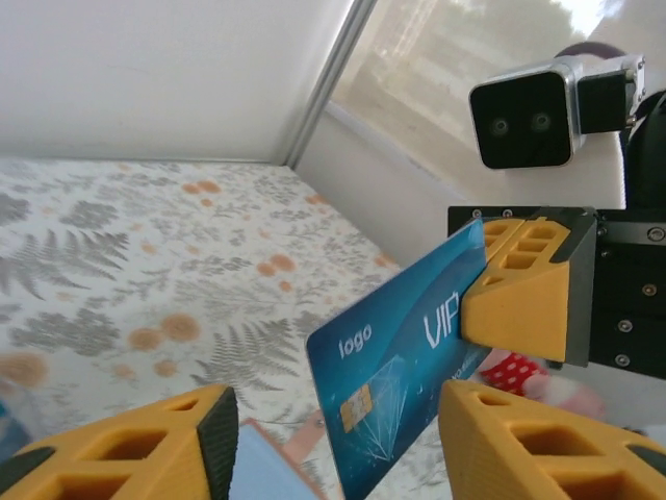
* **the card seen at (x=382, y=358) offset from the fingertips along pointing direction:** 1.7 cm
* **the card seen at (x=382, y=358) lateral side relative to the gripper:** right
